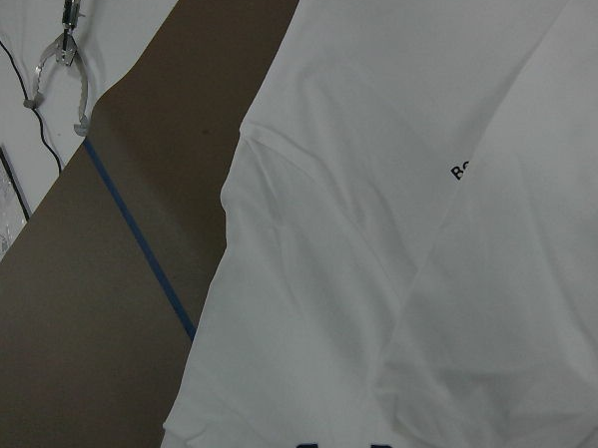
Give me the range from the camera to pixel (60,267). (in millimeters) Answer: 500 mm
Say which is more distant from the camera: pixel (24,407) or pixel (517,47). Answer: pixel (24,407)
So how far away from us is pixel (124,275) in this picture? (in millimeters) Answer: 447 mm
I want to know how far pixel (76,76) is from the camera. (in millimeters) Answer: 656 mm
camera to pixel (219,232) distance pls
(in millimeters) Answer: 388 mm
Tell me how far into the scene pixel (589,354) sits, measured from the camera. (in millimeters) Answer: 248 mm
